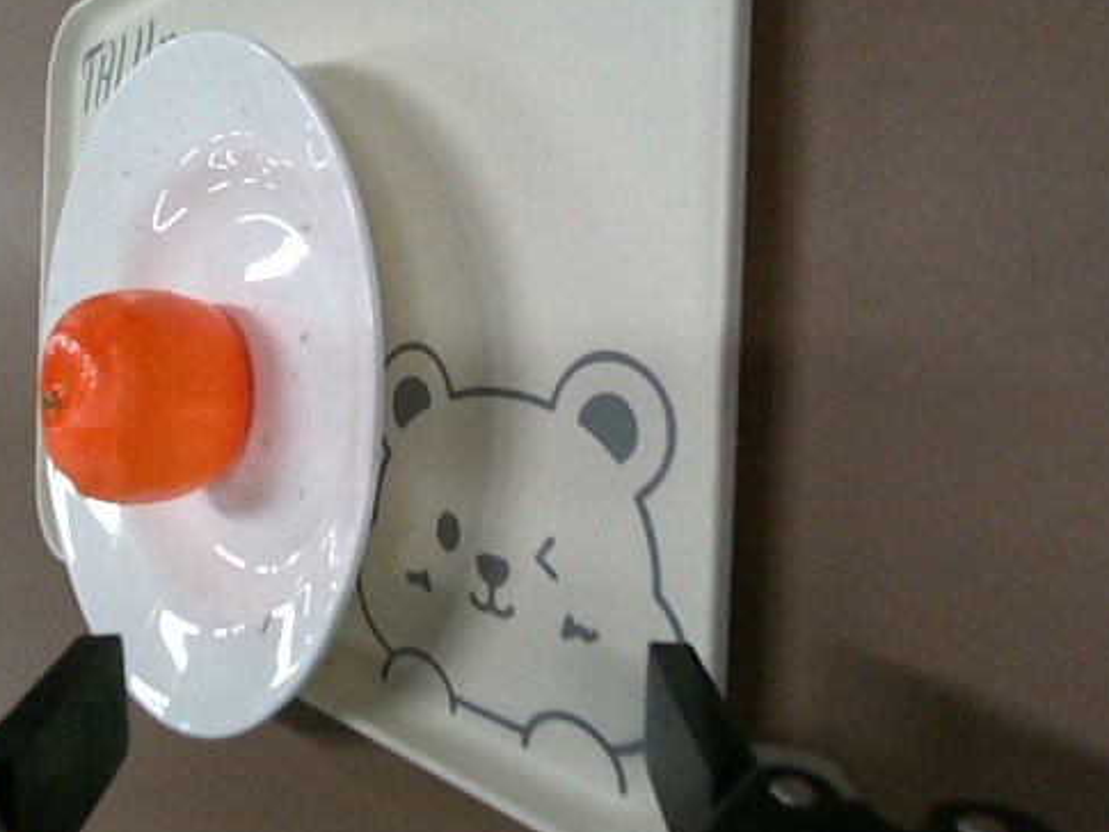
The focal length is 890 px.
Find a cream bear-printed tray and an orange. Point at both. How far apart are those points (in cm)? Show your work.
Cream bear-printed tray: at (629, 131), depth: about 20.4 cm
Orange: at (145, 398), depth: about 27.6 cm
Difference across the image: about 15.2 cm
Depth difference = 27.6 - 20.4 = 7.2 cm
Straight-line distance = sqrt(difference across the image^2 + depth difference^2) = sqrt(15.2^2 + 7.2^2) = 16.8 cm
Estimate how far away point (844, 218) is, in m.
0.170
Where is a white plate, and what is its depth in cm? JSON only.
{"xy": [257, 200], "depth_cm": 30.7}
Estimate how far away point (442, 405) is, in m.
0.248
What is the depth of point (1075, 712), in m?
0.141
